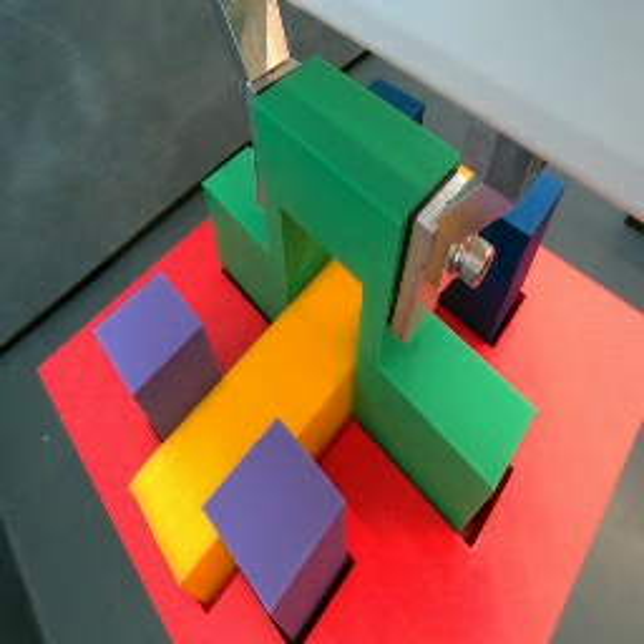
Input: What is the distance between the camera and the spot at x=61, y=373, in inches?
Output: 7.9 in
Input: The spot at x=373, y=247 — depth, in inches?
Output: 4.8 in
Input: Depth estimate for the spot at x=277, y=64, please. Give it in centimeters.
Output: 14.6 cm
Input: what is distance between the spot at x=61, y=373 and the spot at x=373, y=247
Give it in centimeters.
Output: 17.2 cm
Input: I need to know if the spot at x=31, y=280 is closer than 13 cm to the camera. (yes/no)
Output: no
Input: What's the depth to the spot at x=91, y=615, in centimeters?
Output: 19.9 cm
